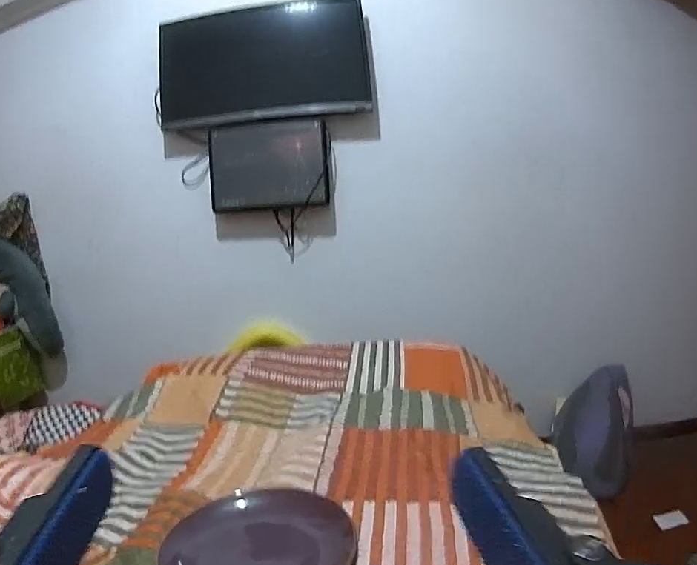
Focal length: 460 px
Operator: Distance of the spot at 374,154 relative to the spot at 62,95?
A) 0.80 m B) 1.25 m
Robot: B
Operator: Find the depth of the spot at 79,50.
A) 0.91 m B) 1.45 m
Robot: B
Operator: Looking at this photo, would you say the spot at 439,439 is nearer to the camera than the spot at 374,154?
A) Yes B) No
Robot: A
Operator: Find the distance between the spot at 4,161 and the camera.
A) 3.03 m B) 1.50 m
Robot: B
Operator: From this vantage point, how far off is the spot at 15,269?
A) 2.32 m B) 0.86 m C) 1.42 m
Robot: C
